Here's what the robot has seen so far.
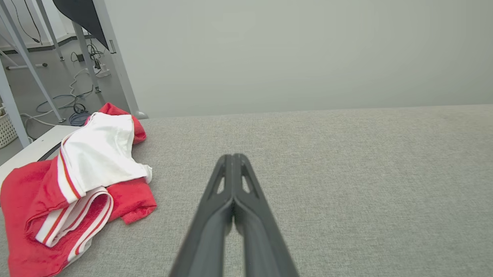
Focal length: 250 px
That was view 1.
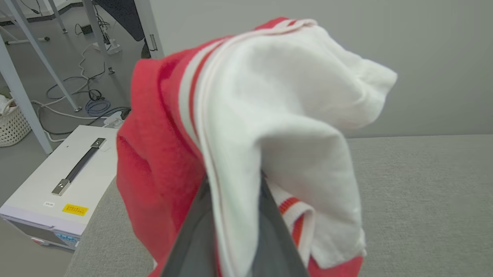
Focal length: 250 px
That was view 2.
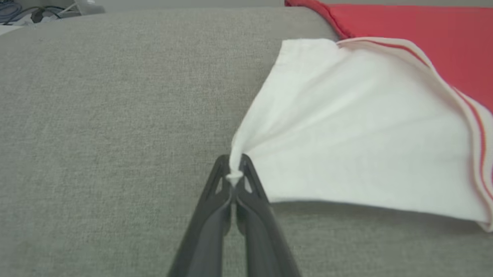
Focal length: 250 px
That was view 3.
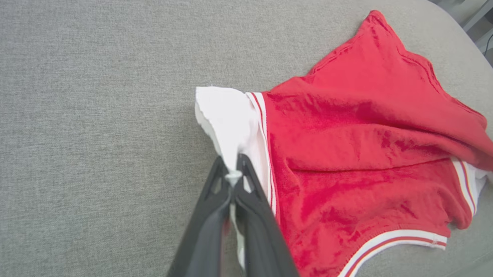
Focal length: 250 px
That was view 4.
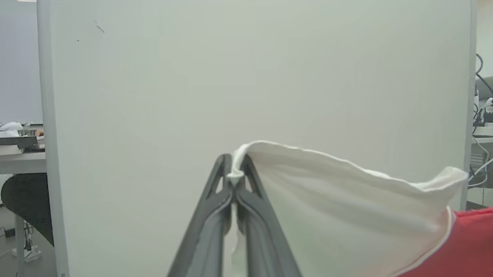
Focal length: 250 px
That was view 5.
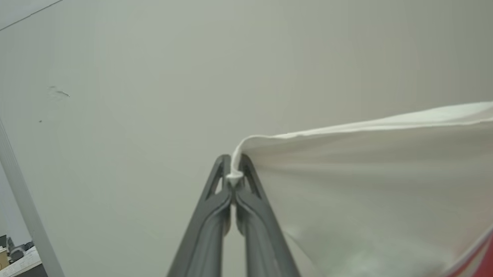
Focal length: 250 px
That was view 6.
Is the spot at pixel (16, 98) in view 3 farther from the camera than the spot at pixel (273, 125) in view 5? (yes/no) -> no
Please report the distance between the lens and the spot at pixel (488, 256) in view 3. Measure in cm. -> 13.2 cm
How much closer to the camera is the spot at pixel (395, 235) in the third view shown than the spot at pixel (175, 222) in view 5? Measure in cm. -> 45.4 cm
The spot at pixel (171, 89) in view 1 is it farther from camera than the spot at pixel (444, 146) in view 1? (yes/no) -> yes
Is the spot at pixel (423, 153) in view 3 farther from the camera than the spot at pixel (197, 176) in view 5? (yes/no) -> no
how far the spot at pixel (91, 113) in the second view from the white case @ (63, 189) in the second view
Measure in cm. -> 60.8 cm
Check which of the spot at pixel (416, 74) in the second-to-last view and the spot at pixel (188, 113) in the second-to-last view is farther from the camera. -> the spot at pixel (416, 74) in the second-to-last view
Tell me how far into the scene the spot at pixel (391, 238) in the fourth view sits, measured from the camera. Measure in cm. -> 24.5 cm
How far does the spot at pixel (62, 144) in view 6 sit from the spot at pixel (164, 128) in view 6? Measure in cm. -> 19.3 cm
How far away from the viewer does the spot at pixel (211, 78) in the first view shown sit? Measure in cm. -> 66.0 cm
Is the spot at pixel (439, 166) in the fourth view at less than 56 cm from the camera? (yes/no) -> yes
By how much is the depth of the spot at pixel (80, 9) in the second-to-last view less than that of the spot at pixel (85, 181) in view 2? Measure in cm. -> 8.3 cm
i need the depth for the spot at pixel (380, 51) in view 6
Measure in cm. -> 34.8 cm
